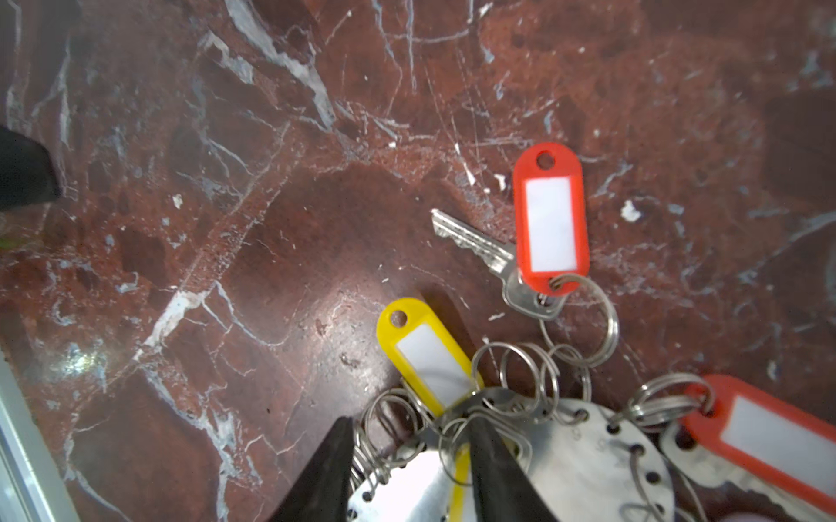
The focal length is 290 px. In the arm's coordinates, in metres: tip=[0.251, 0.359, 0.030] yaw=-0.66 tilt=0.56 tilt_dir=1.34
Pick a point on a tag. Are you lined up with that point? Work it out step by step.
Tag: pixel (430, 357)
Going straight down, the gripper lands at: (414, 409)
Gap right in the image ≈ 0.006 m
Gap up in the image ≈ 0.020 m
Image right, in the arm's axes = (cos(yaw), sin(yaw)) = (cos(-0.66), sin(-0.66)) = (0.790, -0.613)
Image up, in the arm's axes = (-sin(yaw), cos(yaw)) = (0.613, 0.790)
Move = gap right · image right + gap up · image up = 0.006 · (0.790, -0.613) + 0.020 · (0.613, 0.790) = (0.017, 0.012) m
New position = tip + move = (0.251, 0.359) + (0.017, 0.012) = (0.268, 0.371) m
Length of the move = √(0.017² + 0.012²) = 0.021 m
Lined up (within 0.02 m)? 0.021 ≥ 0.02, so no
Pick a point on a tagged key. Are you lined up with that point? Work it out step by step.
Tagged key: pixel (550, 226)
Going straight down, the gripper lands at: (414, 409)
Gap right in the image ≈ 0.047 m
Gap up in the image ≈ 0.062 m
Image right, in the arm's axes = (cos(yaw), sin(yaw)) = (cos(-0.66), sin(-0.66)) = (0.790, -0.613)
Image up, in the arm's axes = (-sin(yaw), cos(yaw)) = (0.613, 0.790)
Move = gap right · image right + gap up · image up = 0.047 · (0.790, -0.613) + 0.062 · (0.613, 0.790) = (0.075, 0.020) m
New position = tip + move = (0.251, 0.359) + (0.075, 0.020) = (0.326, 0.379) m
Length of the move = √(0.075² + 0.020²) = 0.078 m
Lined up (within 0.02 m)? 0.078 ≥ 0.02, so no
